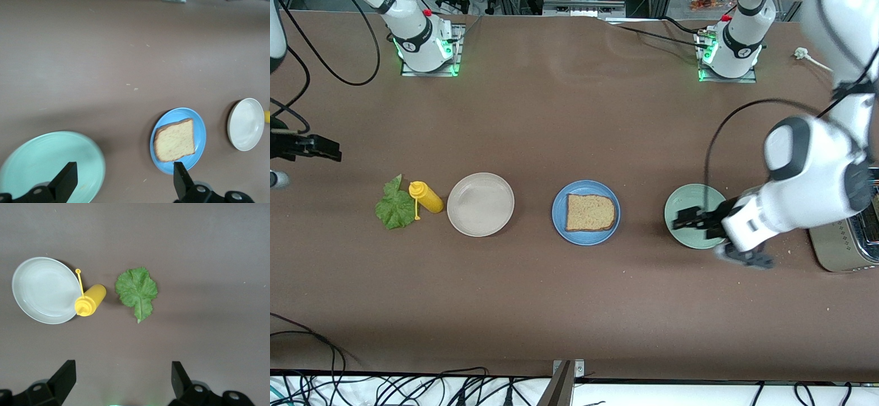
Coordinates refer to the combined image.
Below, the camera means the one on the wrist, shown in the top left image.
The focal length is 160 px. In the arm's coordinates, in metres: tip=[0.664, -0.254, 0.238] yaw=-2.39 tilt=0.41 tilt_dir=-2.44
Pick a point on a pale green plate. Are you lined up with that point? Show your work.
Pale green plate: pixel (41, 160)
Spot straight below the gripper: (90, 119)
Error right in the image ≈ -0.107 m
Error up in the image ≈ -0.078 m
Image right, in the arm's axes = (cos(yaw), sin(yaw)) = (cos(-2.39), sin(-2.39)) = (-0.731, -0.683)
Image up, in the arm's axes = (-sin(yaw), cos(yaw)) = (0.683, -0.731)
Move = error right × image right + error up × image up = -0.107 × (-0.731, -0.683) + (-0.078) × (0.683, -0.731) = (0.025, 0.130) m
Goal = tip + move = (0.664, -0.254) + (0.025, 0.130) = (0.689, -0.124) m
Length of the move = √(0.025² + 0.130²) = 0.132 m
Lined up (within 0.02 m)? 0.132 ≥ 0.02, so no
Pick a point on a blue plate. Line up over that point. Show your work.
Blue plate: pixel (199, 126)
Spot straight below the gripper: (90, 119)
Error right in the image ≈ 0.322 m
Error up in the image ≈ -0.051 m
Image right, in the arm's axes = (cos(yaw), sin(yaw)) = (cos(-2.39), sin(-2.39)) = (-0.731, -0.683)
Image up, in the arm's axes = (-sin(yaw), cos(yaw)) = (0.683, -0.731)
Move = error right × image right + error up × image up = 0.322 × (-0.731, -0.683) + (-0.051) × (0.683, -0.731) = (-0.270, -0.183) m
Goal = tip + move = (0.664, -0.254) + (-0.270, -0.183) = (0.394, -0.437) m
Length of the move = √((-0.270)² + (-0.183)²) = 0.326 m
Already lined up (within 0.02 m)? 0.326 ≥ 0.02, so no
